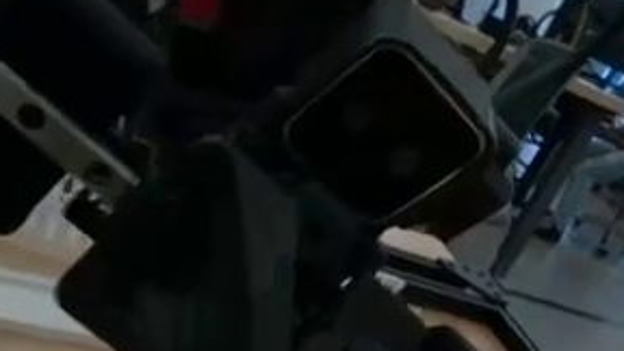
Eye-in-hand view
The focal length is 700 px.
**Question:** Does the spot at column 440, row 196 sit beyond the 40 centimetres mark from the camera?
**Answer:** No.

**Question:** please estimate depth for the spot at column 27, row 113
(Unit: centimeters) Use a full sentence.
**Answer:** The estimated depth of the spot at column 27, row 113 from the camera is 17.2 centimetres.

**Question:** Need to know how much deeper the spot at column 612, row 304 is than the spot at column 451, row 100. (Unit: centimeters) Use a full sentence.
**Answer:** With the spot at column 451, row 100 set to zero depth, the spot at column 612, row 304 sits at 371.5 centimetres.

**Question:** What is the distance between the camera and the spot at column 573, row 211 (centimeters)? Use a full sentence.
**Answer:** Judging by eye, the spot at column 573, row 211 is 444.9 centimetres from the camera.

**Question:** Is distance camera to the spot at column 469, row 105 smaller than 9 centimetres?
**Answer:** No.

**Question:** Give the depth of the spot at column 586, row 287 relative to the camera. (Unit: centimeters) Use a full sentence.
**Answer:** Looking through the camera, the spot at column 586, row 287 is about 399.3 centimetres away.

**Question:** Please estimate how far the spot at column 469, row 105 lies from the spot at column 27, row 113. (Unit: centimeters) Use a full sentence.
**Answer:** Going straight from the spot at column 469, row 105 to the spot at column 27, row 113 covers 11.2 centimetres.

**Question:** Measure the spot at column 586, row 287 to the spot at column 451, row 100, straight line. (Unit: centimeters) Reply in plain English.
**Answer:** Straight-line distance, the spot at column 586, row 287 to the spot at column 451, row 100: 414.0 centimetres.

